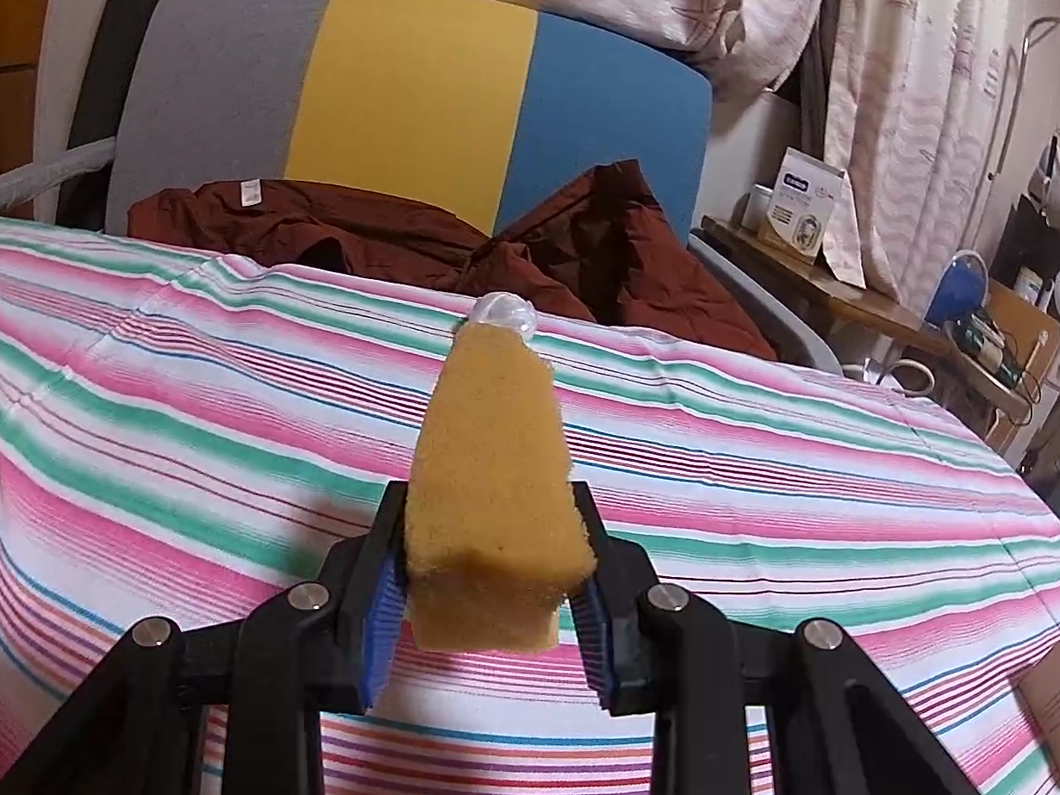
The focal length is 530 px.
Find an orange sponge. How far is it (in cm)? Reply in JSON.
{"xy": [499, 549], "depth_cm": 8.5}
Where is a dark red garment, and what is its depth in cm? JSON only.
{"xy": [595, 253], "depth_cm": 77.5}
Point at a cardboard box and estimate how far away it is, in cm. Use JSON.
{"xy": [806, 187], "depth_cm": 98.4}
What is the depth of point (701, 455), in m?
0.295
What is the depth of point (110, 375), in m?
0.217
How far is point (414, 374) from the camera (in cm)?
29.4
